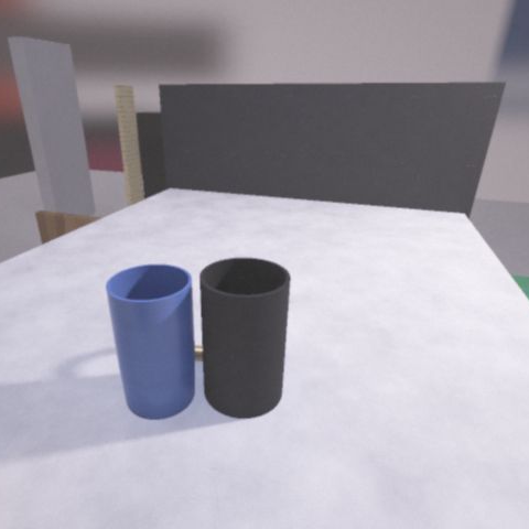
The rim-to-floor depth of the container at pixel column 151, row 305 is 10.3 centimetres.
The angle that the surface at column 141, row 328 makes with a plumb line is 0°.
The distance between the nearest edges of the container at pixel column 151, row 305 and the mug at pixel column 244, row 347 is 0.5 centimetres.
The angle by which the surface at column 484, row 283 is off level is 0°.
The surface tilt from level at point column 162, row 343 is 90°.
